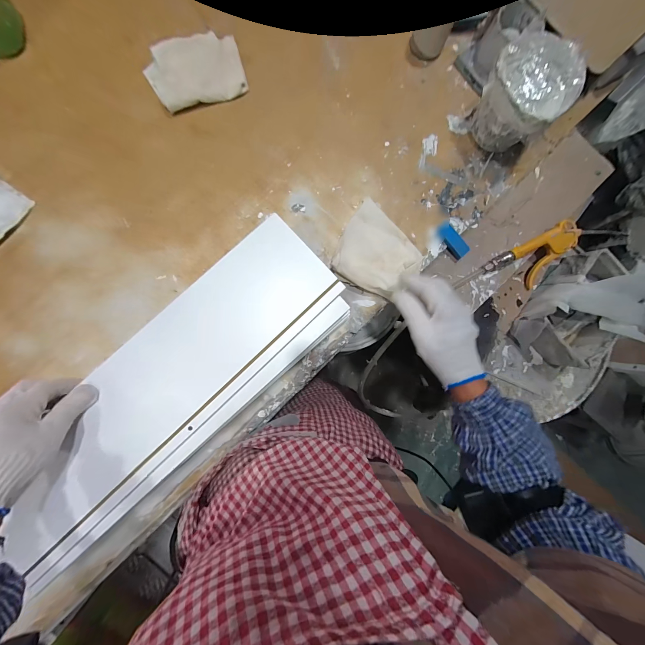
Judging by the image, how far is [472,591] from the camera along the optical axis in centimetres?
15.7

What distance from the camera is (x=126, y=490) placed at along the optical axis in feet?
1.16

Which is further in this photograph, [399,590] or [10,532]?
[10,532]

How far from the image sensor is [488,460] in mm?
295

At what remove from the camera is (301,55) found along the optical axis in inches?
19.64

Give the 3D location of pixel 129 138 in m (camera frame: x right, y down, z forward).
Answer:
(-0.319, -0.304, 0.459)

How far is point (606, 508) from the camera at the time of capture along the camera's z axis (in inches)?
51.73

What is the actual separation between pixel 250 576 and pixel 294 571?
0.03m

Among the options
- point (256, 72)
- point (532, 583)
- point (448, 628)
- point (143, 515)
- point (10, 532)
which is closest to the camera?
point (448, 628)

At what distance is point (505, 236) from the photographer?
52.5 centimetres

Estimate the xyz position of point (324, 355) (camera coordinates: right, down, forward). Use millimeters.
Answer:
(4, 58, 483)

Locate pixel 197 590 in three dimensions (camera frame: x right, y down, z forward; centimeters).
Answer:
(-8.0, 17.2, 17.8)

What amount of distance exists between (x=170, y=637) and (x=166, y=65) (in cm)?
70.8

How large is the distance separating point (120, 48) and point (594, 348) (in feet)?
3.26

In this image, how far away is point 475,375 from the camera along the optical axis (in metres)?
0.33

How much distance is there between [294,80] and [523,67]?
37.7 cm

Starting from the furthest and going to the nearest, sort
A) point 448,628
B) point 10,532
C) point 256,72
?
point 256,72
point 10,532
point 448,628

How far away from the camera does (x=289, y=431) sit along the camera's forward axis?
1.295 feet

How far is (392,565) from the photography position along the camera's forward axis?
0.17m

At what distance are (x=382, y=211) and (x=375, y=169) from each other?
8.2 cm

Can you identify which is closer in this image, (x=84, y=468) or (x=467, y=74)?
(x=84, y=468)

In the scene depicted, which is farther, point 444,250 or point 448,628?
point 444,250

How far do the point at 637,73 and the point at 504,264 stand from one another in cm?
53.1
